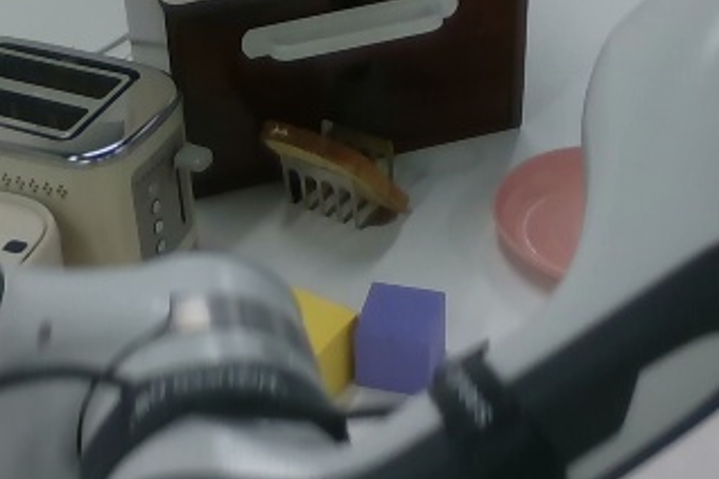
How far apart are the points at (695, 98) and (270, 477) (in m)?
0.185
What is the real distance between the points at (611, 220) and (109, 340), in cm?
17.9
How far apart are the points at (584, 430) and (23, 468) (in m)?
0.194
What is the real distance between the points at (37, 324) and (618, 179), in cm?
20.4
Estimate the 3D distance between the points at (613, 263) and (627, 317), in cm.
1.9
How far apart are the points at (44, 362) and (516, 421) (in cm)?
16.6
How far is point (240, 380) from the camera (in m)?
0.473
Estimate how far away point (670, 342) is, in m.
0.424
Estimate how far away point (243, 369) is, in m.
0.479
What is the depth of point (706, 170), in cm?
43.8
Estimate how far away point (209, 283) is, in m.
0.518
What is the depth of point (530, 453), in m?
0.424
